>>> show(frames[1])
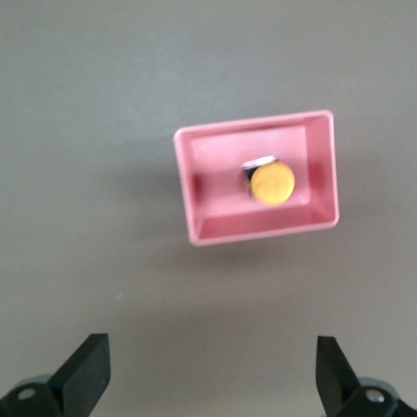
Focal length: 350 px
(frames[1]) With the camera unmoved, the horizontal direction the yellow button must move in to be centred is left.
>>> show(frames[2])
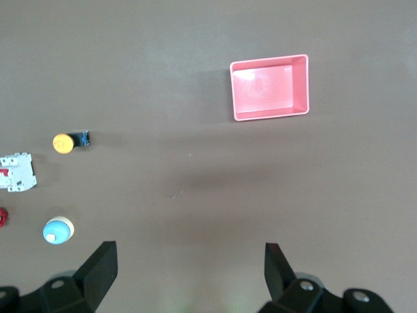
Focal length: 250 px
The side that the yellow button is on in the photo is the left.
